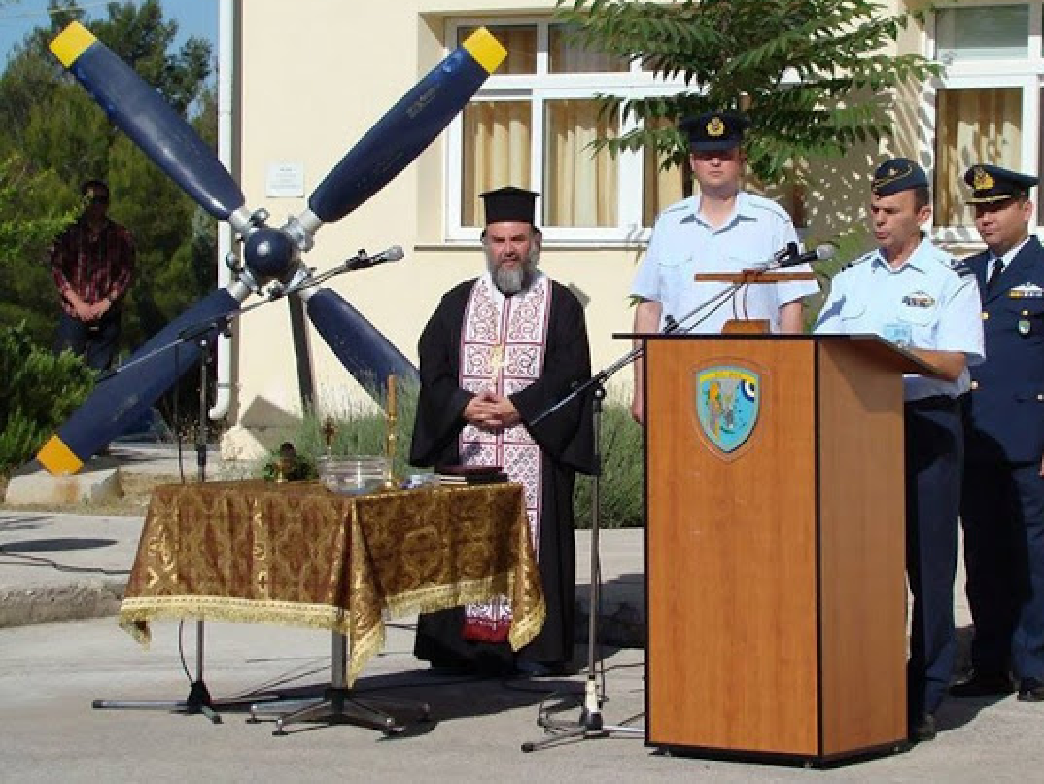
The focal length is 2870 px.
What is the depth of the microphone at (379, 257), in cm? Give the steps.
Edges: (346, 263), (403, 249)
Physical size across the view ≈ 22.0 cm
Size in pixels = √((403 − 346)² + (263 − 249)²) = 59 px
Depth = focal length × physical size / size in pixels = 2870 × 22.0 / 59 = 1070.2 cm
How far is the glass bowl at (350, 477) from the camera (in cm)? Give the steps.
Edges: (319, 476), (389, 474)
Physical size across the view ≈ 23.4 cm
Size in pixels = √((389 − 319)² + (476 − 474)²) = 70 px
Depth = focal length × physical size / size in pixels = 2870 × 23.4 / 70 = 959.4 cm
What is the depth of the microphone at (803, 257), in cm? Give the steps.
Edges: (764, 264), (835, 252)
Physical size across the view ≈ 23.1 cm
Size in pixels = √((835 − 764)² + (264 − 252)²) = 72 px
Depth = focal length × physical size / size in pixels = 2870 × 23.1 / 72 = 920.8 cm
